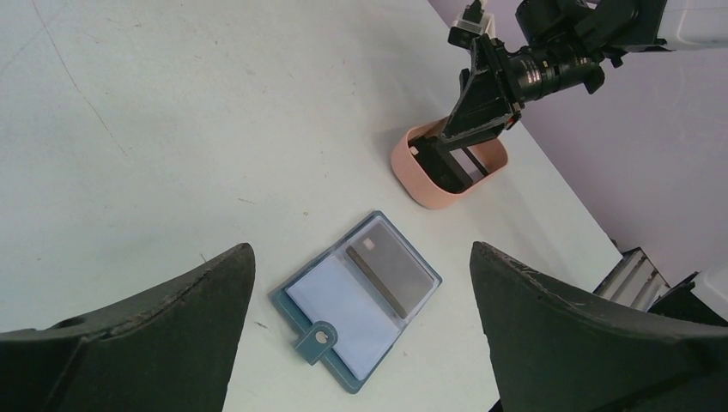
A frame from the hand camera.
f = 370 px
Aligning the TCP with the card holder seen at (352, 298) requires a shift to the left.
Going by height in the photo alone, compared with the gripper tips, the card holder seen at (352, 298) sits lower.
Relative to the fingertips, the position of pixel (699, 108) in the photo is higher.
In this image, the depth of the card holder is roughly 12.9 inches.
